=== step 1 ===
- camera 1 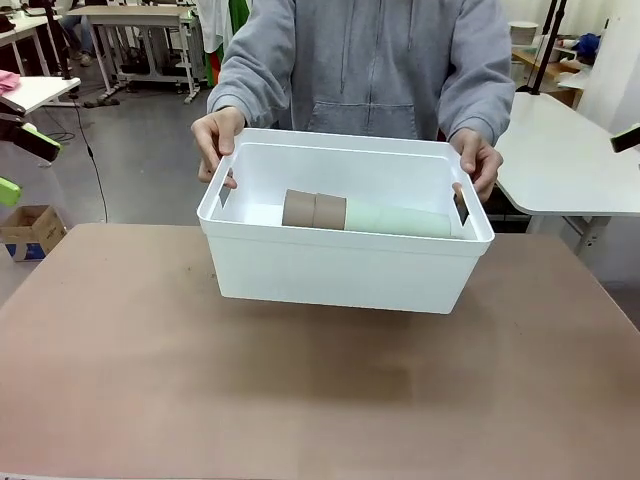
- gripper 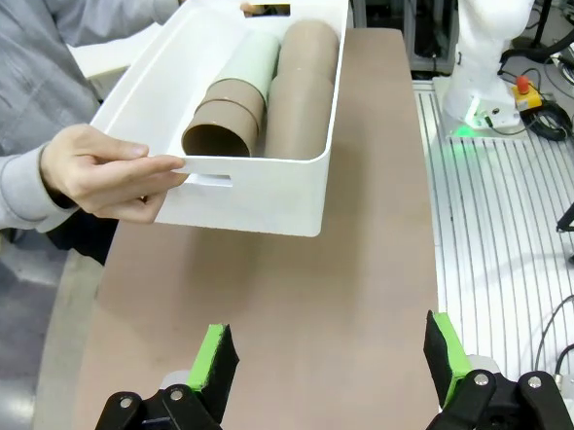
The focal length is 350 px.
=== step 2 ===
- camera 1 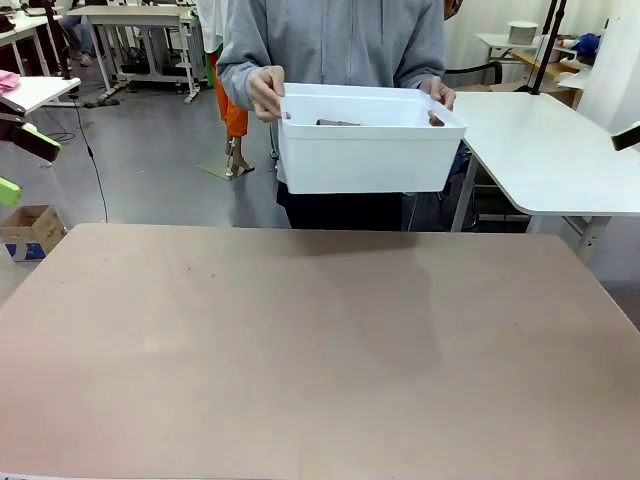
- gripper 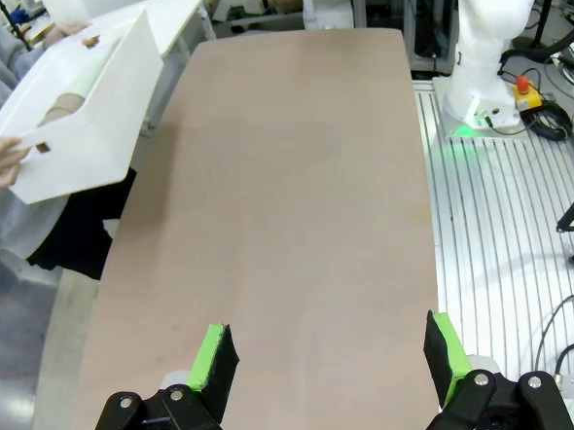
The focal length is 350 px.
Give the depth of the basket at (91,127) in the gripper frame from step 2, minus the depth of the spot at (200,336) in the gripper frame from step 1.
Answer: -0.123 m
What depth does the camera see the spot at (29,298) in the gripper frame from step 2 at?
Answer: approximately 1.682 m
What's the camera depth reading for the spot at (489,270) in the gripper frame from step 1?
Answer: approximately 0.638 m
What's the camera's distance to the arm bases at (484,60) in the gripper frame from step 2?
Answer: approximately 0.678 m
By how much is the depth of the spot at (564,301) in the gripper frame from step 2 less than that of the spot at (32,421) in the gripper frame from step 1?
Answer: 0.724 m
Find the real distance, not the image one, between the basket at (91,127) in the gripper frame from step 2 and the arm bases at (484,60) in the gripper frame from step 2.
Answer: approximately 0.803 m
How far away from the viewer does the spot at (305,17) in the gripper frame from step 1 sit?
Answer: approximately 0.502 m
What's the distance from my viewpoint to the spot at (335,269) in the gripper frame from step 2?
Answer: approximately 0.551 m
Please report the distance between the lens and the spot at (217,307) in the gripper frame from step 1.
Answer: approximately 0.550 m
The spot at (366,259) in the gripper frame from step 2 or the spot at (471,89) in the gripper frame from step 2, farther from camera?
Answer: the spot at (471,89) in the gripper frame from step 2
